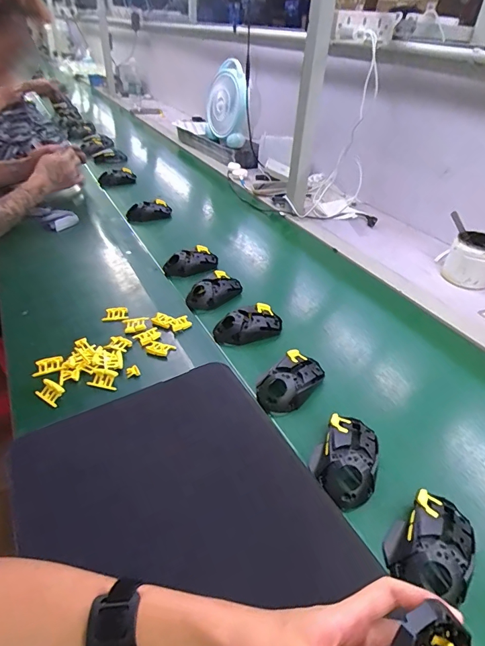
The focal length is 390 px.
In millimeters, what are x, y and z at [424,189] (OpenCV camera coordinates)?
(468, -345, 1010)

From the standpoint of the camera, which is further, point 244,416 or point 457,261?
point 457,261

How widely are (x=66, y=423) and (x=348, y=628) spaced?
38.4 centimetres

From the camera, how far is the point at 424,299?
80.8cm

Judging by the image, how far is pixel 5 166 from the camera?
106.8cm

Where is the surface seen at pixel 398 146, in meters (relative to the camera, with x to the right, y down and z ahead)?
(0.389, -0.439, 0.977)

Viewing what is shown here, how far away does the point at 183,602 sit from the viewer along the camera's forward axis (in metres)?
0.30

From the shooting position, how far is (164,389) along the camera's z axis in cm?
54.5

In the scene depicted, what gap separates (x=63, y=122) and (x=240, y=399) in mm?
1606

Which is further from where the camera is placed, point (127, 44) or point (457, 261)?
point (127, 44)

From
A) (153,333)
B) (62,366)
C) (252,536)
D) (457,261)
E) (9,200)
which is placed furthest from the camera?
(9,200)

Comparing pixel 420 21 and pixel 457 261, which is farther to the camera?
pixel 420 21

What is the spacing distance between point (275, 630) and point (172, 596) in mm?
86

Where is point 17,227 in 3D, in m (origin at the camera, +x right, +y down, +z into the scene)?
(-0.521, -0.222, 0.909)

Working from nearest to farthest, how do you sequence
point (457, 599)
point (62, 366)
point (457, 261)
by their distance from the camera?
point (457, 599) → point (62, 366) → point (457, 261)

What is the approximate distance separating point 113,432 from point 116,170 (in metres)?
0.99

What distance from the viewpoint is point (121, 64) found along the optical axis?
241.4 cm

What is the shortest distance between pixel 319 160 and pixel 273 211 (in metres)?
0.40

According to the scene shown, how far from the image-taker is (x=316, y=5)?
0.82 metres

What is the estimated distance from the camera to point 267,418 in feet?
1.71

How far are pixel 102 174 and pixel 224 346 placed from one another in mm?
873

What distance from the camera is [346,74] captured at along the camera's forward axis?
116.5cm

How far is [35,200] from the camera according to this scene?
939mm
